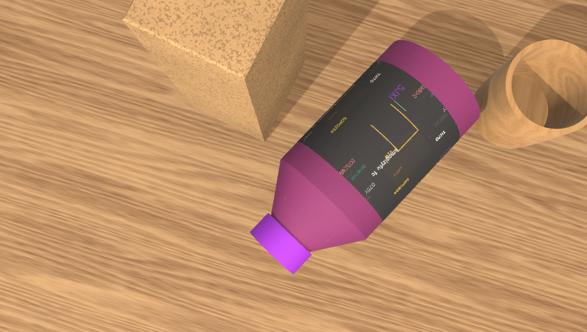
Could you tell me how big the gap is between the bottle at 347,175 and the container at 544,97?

0.8cm

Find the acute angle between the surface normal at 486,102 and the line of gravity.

89 degrees

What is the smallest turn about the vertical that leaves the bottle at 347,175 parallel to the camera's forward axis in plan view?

43 degrees

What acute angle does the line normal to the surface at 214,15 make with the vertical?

0 degrees

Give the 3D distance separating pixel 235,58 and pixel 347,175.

9.3cm

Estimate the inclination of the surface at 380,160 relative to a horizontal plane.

14 degrees

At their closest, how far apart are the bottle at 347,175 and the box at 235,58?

1.6cm

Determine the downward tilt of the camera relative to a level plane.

84 degrees

